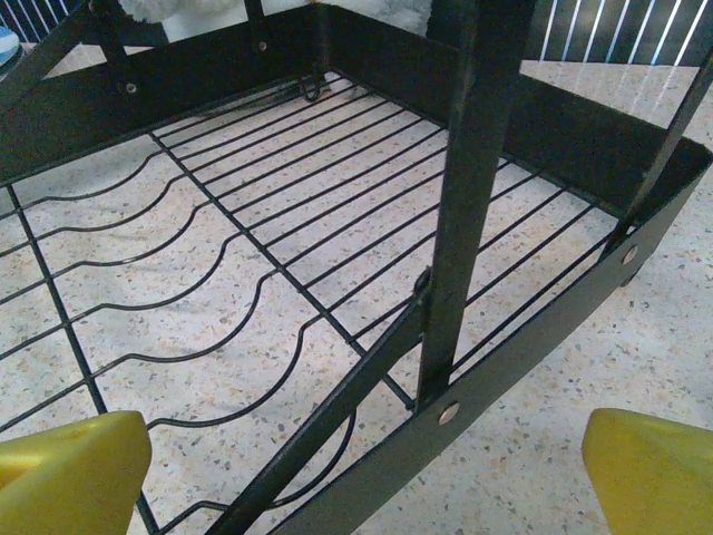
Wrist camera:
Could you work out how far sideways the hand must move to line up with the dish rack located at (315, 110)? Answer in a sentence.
The left/right displacement of the dish rack located at (315, 110) relative to the tool tip is 37 mm left.
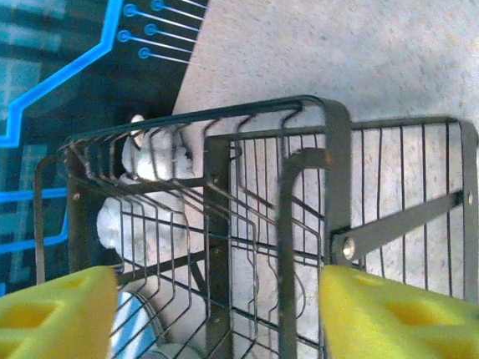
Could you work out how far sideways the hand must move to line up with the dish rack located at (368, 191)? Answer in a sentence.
The left/right displacement of the dish rack located at (368, 191) relative to the tool tip is 161 mm right.
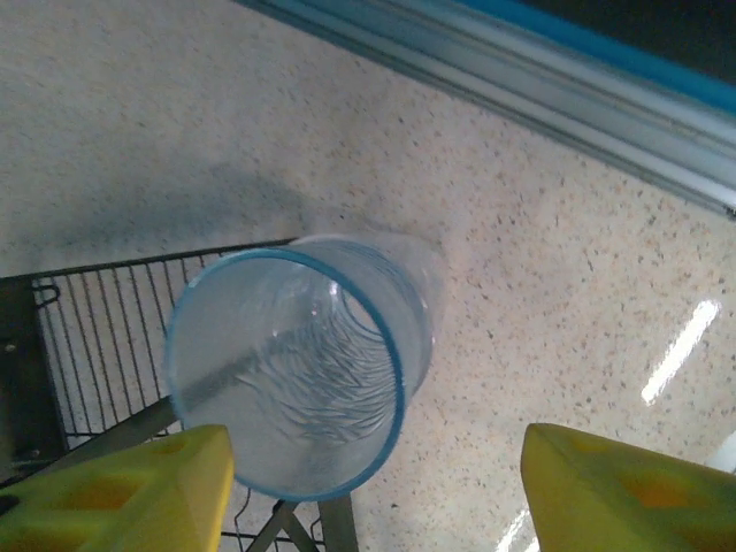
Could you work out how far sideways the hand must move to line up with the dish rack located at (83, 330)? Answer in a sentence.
The left/right displacement of the dish rack located at (83, 330) relative to the tool tip is 273 mm left.
